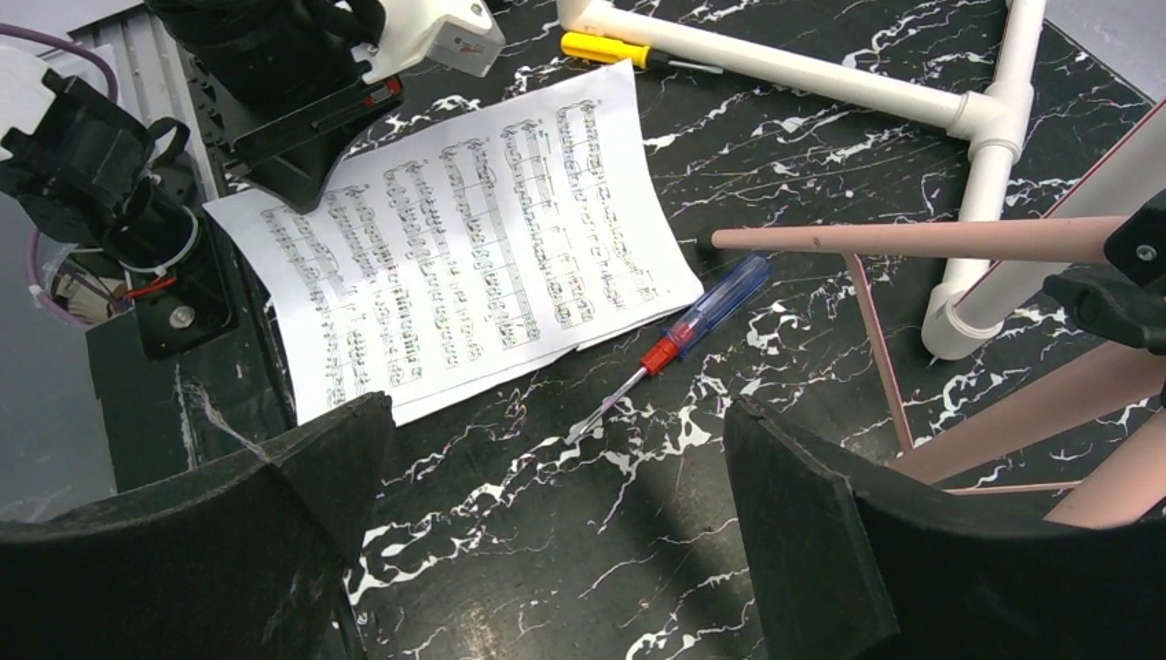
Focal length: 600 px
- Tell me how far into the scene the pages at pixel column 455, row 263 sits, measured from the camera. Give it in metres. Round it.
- approx. 0.46 m
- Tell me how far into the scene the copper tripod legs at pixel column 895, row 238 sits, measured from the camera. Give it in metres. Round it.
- approx. 0.25 m
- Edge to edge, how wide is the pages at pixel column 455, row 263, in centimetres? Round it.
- approx. 20 cm
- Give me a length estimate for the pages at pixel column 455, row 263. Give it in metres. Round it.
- approx. 0.30 m
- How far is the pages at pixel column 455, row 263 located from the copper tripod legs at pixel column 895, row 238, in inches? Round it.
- approx. 12 in
